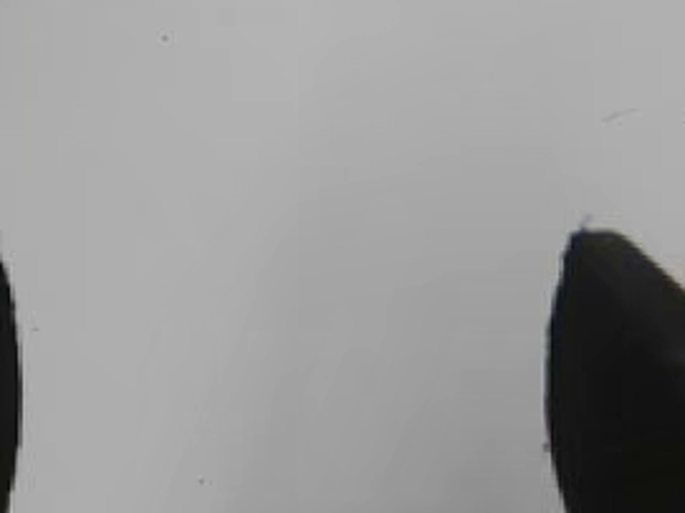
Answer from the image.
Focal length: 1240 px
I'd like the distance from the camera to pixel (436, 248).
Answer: 373 mm
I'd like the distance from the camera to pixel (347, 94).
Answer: 394 mm
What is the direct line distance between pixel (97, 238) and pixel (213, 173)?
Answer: 40 mm
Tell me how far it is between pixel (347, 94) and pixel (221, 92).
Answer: 41 mm
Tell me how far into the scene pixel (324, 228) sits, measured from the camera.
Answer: 374 mm
